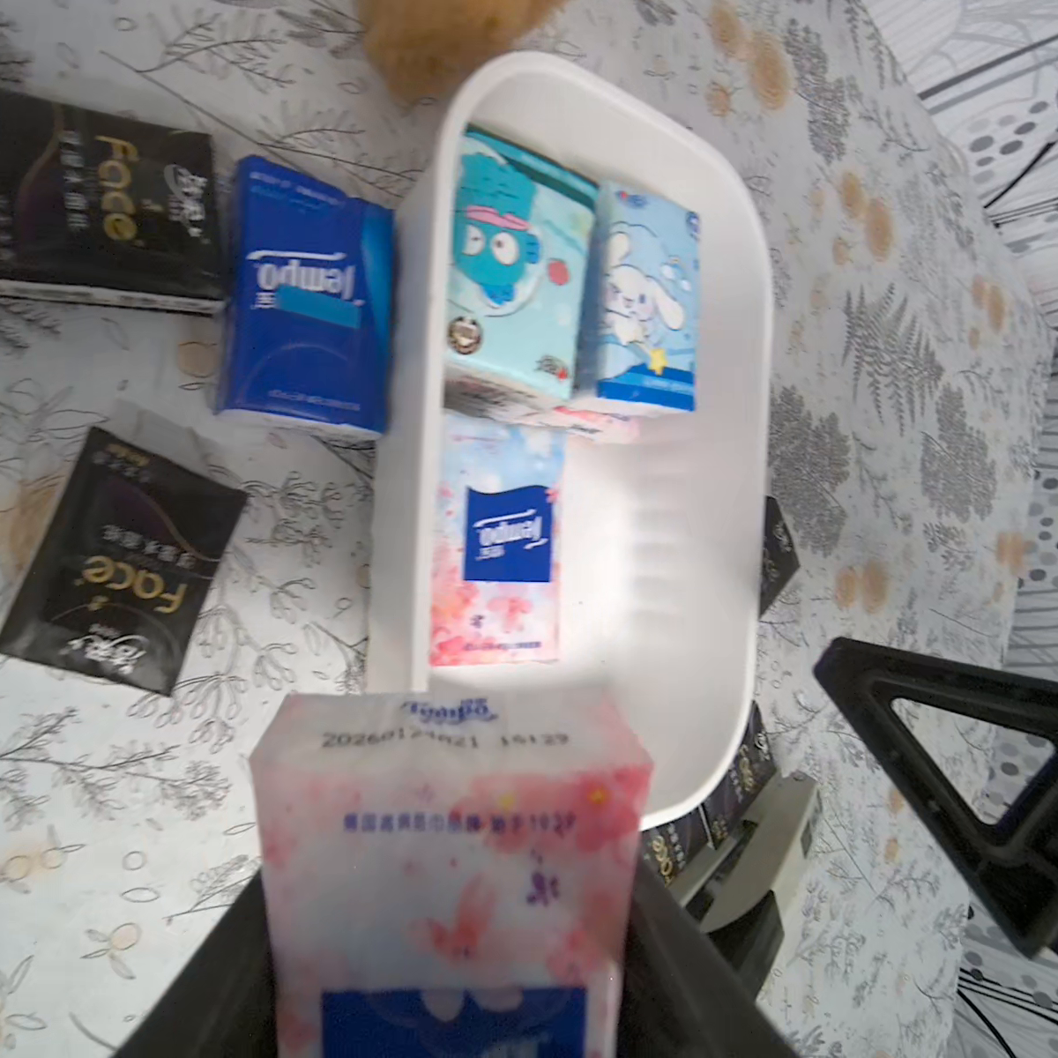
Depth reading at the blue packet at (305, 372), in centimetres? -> 19.0 centimeters
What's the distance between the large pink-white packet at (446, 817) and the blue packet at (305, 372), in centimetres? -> 15.1 centimeters
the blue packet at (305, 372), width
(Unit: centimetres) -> 5.0 centimeters
